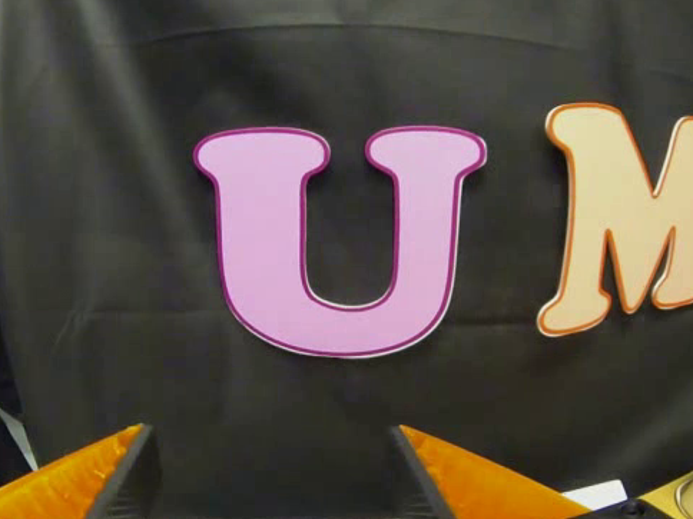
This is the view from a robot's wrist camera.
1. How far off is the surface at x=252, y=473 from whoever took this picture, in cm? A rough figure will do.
49
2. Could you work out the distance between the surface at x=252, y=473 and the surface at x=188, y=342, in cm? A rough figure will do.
21
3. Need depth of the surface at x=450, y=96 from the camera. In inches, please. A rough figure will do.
17
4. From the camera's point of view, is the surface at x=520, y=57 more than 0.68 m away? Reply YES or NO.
NO
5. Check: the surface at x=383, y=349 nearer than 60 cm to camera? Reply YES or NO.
YES
